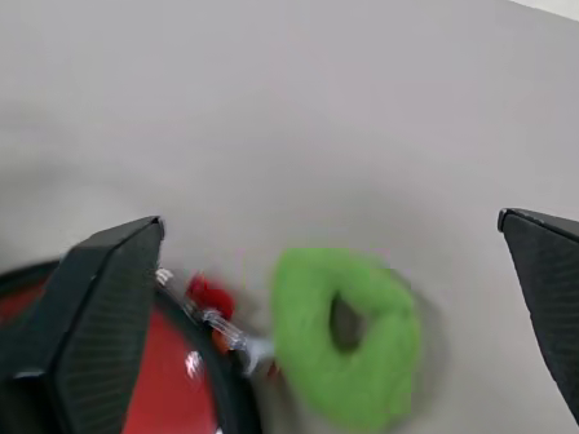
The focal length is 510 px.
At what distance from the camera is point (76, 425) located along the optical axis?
0.065 m

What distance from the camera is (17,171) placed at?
27.5cm

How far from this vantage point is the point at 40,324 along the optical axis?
6.5 cm

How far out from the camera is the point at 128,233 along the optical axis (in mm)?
88

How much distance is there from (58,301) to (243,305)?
157mm

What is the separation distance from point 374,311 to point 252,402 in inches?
2.27

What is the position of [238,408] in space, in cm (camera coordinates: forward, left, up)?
(18.9, 1.9, -6.9)

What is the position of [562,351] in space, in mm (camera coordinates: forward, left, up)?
(85, -45, -22)

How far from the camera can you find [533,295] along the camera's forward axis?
9.5cm

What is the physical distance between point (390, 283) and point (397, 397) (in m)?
0.043

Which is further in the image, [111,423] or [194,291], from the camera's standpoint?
[194,291]

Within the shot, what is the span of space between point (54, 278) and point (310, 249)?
154mm

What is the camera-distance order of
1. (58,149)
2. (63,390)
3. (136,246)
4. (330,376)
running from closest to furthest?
(63,390) → (136,246) → (330,376) → (58,149)

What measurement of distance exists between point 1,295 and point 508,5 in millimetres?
373

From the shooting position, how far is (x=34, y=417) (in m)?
0.061

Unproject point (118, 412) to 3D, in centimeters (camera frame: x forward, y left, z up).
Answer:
(7.8, 2.6, -2.9)

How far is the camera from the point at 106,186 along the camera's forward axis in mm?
266

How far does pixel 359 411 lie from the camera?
0.612ft

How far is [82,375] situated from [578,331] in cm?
7.3

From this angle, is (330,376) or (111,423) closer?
(111,423)

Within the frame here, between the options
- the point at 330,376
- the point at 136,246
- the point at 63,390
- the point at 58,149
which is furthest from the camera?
the point at 58,149

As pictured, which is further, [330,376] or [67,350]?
[330,376]

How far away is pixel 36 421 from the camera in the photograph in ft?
0.202
